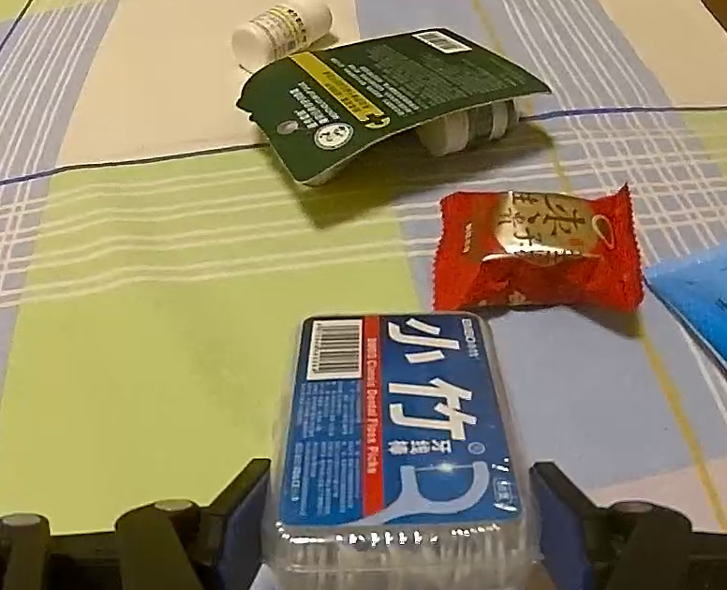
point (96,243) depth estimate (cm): 25.9
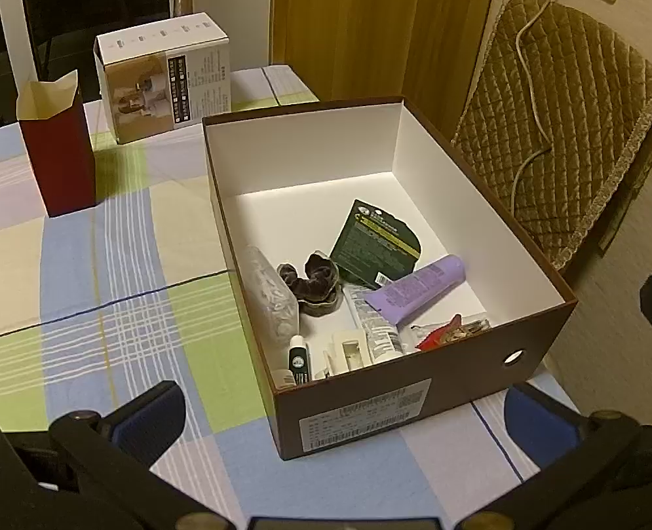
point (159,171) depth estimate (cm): 62.2
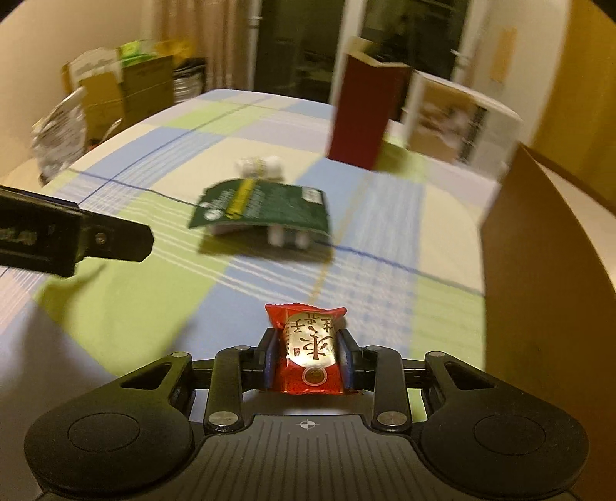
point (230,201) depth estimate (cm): 22.6
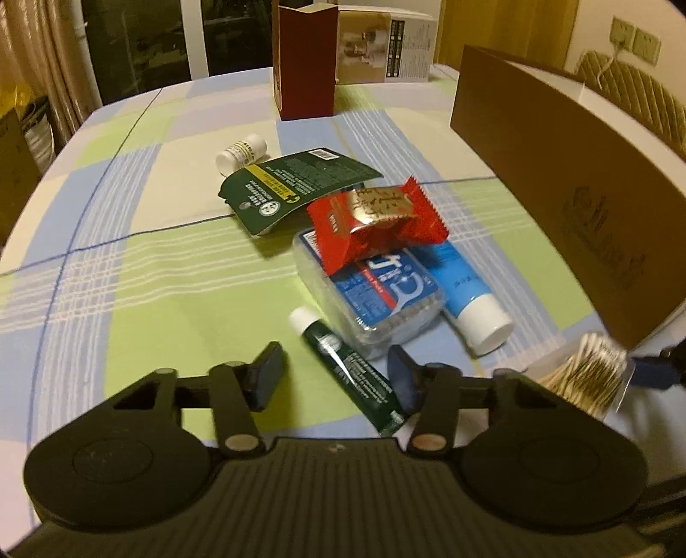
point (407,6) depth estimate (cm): 61.2
